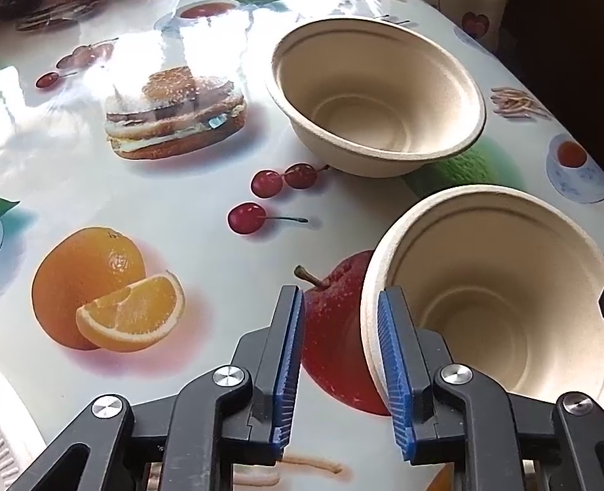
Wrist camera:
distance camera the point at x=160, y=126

Close to 23.5 cm.

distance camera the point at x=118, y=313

Close to 17.7 cm.

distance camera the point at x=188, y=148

Close to 22.9 cm.

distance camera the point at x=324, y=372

Close to 17.9 cm.

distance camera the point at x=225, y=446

Close to 7.1 cm.

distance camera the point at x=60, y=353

Close to 16.2 cm.

